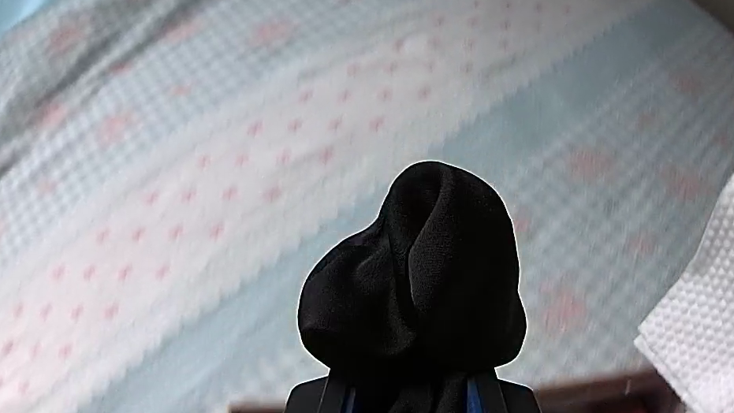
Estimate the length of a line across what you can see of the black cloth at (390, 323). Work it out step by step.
True span: about 4.4 cm
Edges: (302, 291), (499, 364)
Apparent span = sqrt((499 - 302)^2 + (364 - 291)^2) = 210 px
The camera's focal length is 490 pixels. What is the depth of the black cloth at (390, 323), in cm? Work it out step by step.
Distance from the camera = focal length * true span / apparent span = 490 * 4.4 / 210 = 10.3 cm
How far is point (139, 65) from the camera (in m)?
0.471
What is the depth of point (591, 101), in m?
0.491
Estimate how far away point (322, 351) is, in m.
0.095
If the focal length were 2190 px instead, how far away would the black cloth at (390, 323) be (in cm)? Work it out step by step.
Distance from the camera = focal length * true span / apparent span = 2190 * 4.4 / 210 = 45.9 cm
